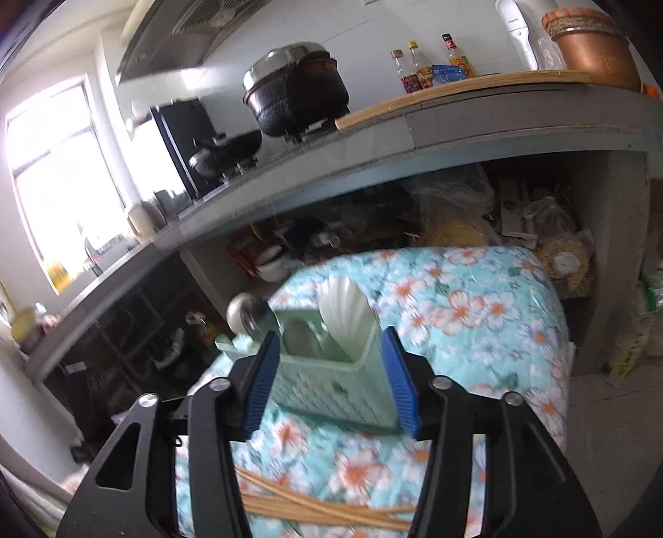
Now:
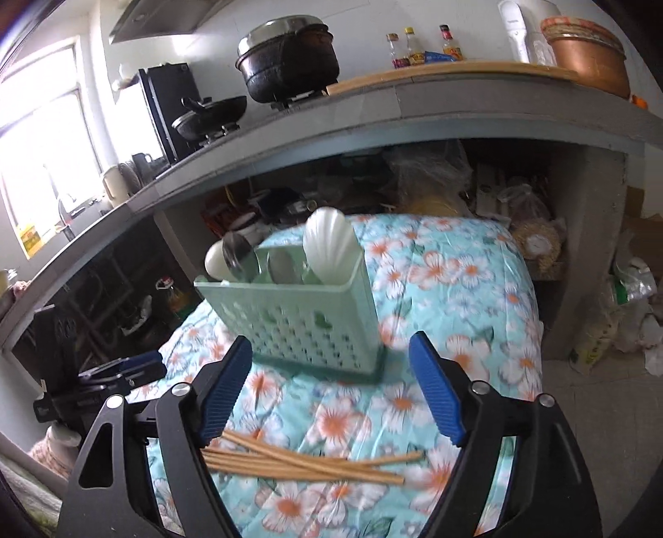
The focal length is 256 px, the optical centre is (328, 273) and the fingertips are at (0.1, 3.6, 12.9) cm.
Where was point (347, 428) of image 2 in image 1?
[367, 478]
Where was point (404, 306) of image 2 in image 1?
[428, 353]
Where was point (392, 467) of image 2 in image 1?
[408, 516]
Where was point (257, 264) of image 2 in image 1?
[277, 322]
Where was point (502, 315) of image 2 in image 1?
[527, 358]
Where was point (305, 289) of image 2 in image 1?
[319, 364]
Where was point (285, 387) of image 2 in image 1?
[310, 438]
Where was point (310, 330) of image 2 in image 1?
[329, 392]
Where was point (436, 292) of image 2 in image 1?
[461, 338]
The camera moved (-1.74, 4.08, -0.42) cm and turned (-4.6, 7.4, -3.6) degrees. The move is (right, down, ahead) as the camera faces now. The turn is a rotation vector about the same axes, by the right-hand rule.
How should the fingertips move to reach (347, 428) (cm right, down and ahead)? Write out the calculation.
In image 1: (367, 478)
Lens distortion: too large to triangulate
Estimated depth ≈ 22.0 cm
Right of the camera ≈ 1.9 cm
Down from the camera ≈ 15.5 cm
From the fingertips = (right, down, depth) − fingertips = (1.9, 15.5, 22.0) − (0.1, 3.6, 12.9) = (1.8, 11.9, 9.1) cm
Between the fingers? no
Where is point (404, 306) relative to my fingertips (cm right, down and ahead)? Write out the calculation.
In image 1: (428, 353)
Lens distortion: too large to triangulate
Estimated depth ≈ 31.7 cm
Right of the camera ≈ 9.7 cm
Down from the camera ≈ 4.2 cm
From the fingertips = (right, down, depth) − fingertips = (9.7, 4.2, 31.7) − (0.1, 3.6, 12.9) = (9.6, 0.6, 18.8) cm
Between the fingers? no
